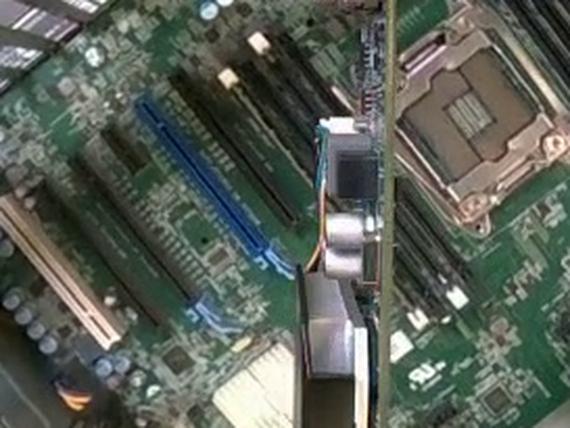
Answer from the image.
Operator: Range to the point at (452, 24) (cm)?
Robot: Approx. 37.5 centimeters.
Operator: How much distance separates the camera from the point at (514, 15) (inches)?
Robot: Approx. 14.9 inches.
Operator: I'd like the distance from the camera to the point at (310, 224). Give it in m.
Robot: Approx. 0.386 meters.
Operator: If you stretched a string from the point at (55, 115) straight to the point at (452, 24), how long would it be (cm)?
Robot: Approx. 18.7 centimeters.
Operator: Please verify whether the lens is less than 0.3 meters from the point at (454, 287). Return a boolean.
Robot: False
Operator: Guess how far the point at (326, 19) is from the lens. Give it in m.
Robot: Approx. 0.376 meters.
